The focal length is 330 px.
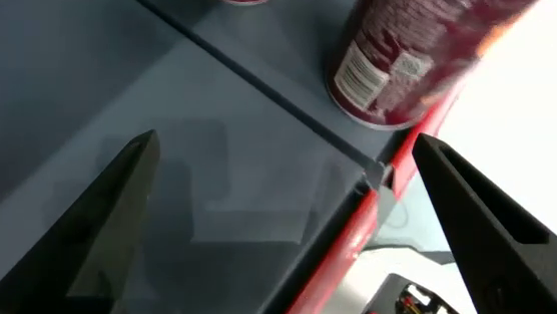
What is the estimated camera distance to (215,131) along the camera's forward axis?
0.18 meters

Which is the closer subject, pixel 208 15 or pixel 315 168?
pixel 315 168

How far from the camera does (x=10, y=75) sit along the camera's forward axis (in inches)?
7.23

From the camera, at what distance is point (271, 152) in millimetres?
184

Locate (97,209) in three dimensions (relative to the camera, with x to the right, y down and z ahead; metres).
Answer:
(-0.047, 0.014, 0.084)

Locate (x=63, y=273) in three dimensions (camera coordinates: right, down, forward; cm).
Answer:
(-4.5, 2.4, 6.7)

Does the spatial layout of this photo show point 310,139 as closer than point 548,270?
No

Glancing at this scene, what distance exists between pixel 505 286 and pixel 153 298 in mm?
137

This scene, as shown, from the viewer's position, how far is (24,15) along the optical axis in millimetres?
199

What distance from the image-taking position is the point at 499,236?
0.08 meters

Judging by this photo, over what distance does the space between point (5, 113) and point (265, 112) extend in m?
0.14

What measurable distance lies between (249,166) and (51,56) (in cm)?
13.7

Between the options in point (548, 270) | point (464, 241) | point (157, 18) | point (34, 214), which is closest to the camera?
point (548, 270)

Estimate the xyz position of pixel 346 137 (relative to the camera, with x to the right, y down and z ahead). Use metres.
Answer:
(0.039, -0.011, 0.192)

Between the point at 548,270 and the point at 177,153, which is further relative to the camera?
the point at 177,153

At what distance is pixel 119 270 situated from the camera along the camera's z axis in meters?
0.09

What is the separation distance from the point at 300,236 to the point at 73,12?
196 millimetres

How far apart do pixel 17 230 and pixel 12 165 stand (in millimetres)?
35

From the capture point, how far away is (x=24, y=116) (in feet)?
0.58

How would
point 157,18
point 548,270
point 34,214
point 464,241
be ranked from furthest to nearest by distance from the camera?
1. point 157,18
2. point 34,214
3. point 464,241
4. point 548,270

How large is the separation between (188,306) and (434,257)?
89.9 cm

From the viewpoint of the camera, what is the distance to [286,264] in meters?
0.16

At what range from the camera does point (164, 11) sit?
211 millimetres
